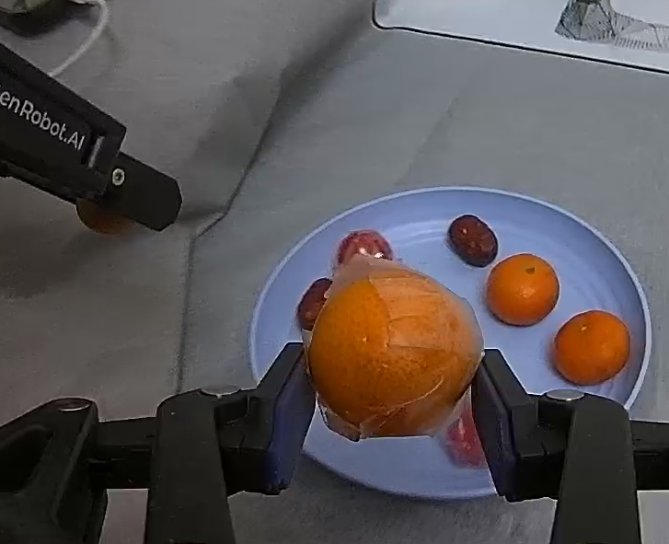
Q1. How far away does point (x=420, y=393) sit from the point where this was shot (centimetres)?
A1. 12.8

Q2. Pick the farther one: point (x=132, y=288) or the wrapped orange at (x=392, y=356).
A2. point (x=132, y=288)

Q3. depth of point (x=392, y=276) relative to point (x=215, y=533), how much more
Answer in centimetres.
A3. 7.4

